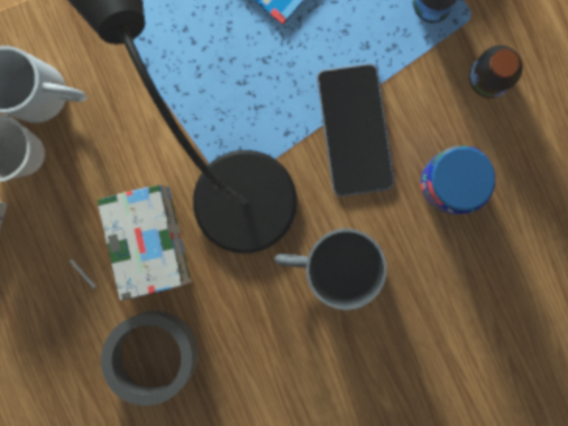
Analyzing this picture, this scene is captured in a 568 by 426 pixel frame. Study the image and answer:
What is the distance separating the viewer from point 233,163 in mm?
1153

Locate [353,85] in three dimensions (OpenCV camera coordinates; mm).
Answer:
(81, -150, 1156)

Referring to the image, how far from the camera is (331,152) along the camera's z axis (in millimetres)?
1157

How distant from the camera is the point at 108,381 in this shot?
112.9cm

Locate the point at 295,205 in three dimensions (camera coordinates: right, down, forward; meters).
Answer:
(0.014, -0.009, 1.152)

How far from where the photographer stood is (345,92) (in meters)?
1.157

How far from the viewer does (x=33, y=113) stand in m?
1.123

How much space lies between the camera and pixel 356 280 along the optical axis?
3.801 ft

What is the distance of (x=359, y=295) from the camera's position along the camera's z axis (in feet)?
3.800

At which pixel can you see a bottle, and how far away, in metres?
[495,71], 1.049 metres

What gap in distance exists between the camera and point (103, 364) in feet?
3.706
